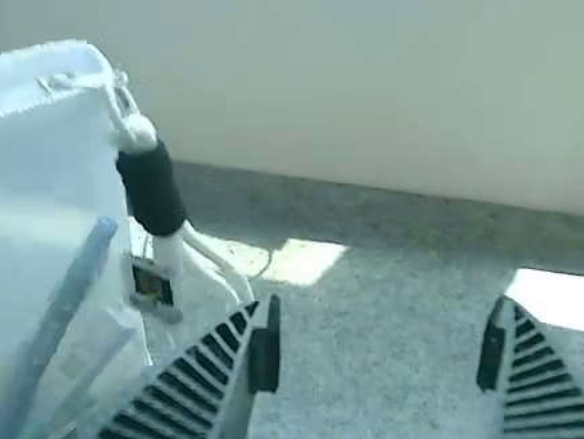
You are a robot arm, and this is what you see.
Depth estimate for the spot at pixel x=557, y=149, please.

52 centimeters

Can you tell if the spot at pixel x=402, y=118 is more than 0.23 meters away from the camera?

Yes

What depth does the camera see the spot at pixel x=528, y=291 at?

45 centimeters

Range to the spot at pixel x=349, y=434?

34 centimeters

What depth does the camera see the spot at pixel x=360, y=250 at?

48 centimeters

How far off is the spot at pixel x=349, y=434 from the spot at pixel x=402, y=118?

28 centimeters

